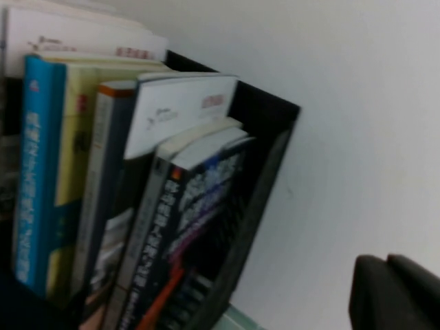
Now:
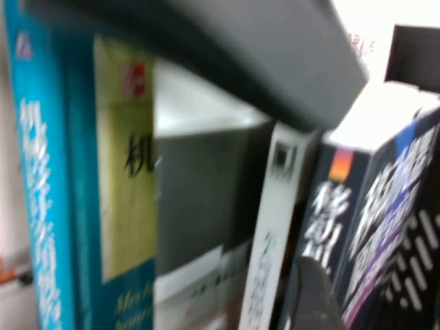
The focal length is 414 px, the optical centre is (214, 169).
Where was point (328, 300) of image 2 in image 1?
on the gripper
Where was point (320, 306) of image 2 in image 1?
on the gripper
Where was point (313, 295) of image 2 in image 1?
on the gripper
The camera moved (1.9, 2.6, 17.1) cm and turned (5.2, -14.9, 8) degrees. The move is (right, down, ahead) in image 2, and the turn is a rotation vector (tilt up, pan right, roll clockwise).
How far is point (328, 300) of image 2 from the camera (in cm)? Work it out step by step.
Same point in image 1: it moves with the camera, so can't triangulate
Depth by eye ~ 8.8 cm
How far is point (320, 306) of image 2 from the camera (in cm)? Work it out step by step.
Same point in image 1: it moves with the camera, so can't triangulate
Depth by eye ~ 8.5 cm
